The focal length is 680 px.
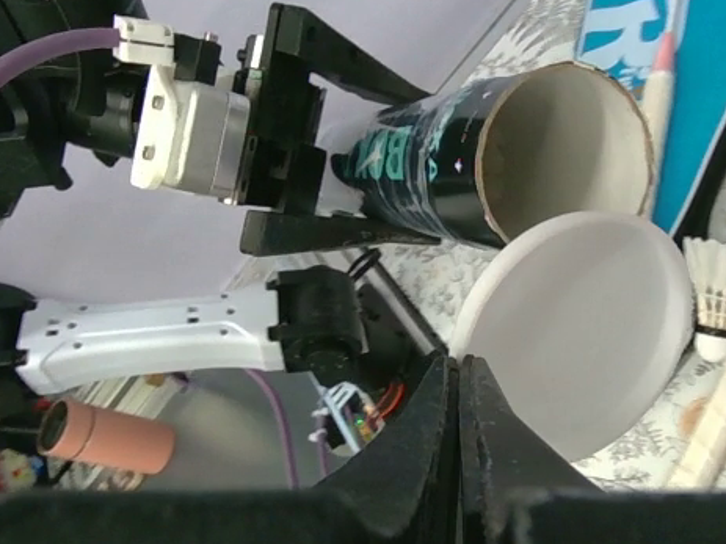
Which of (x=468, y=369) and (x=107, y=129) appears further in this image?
(x=107, y=129)

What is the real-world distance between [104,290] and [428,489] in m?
0.852

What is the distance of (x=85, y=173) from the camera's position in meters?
0.780

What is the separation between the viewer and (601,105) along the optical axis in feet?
0.717

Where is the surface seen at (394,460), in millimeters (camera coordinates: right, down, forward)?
(4, 24, 87)

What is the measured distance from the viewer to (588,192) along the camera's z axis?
233 millimetres

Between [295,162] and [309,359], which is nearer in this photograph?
[295,162]

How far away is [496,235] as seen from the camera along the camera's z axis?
22.4 cm

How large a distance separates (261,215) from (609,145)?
167mm

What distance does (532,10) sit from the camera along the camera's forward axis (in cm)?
73.6

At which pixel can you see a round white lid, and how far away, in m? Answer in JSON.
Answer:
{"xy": [576, 326], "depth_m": 0.157}

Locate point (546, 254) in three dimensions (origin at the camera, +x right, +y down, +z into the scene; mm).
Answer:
(40, -4, 145)

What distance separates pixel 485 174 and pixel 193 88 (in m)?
0.116

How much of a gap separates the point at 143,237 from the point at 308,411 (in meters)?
0.299

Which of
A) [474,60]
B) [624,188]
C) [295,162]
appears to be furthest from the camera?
[474,60]

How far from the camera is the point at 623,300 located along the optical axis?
15.8 cm

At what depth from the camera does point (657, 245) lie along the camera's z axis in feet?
0.501

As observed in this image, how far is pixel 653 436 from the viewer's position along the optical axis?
0.467 meters
